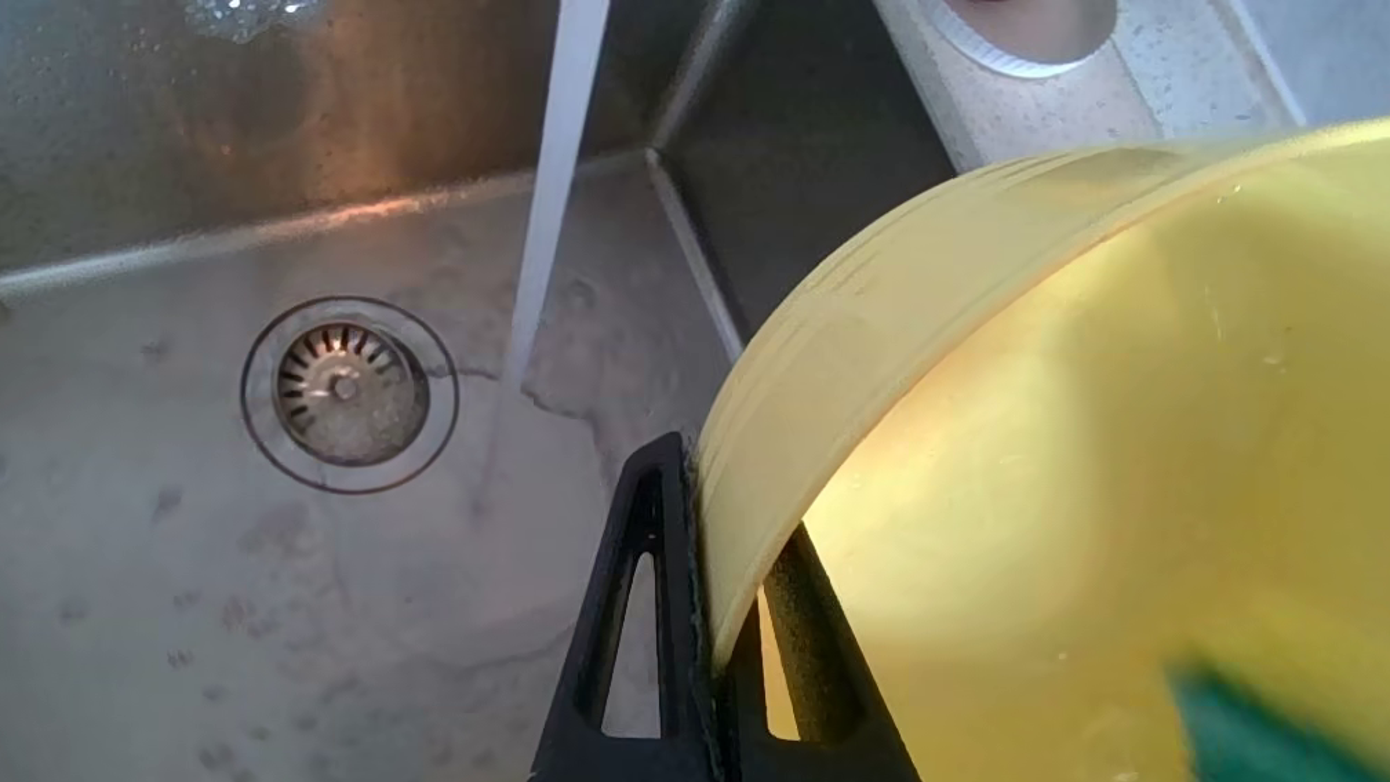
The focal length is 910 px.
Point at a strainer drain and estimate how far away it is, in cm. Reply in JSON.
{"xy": [352, 384], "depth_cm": 52.5}
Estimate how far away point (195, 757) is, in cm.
45.0
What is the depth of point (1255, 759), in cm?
14.0
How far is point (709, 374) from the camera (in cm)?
57.4
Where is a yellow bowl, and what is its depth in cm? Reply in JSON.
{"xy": [1099, 404], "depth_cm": 15.0}
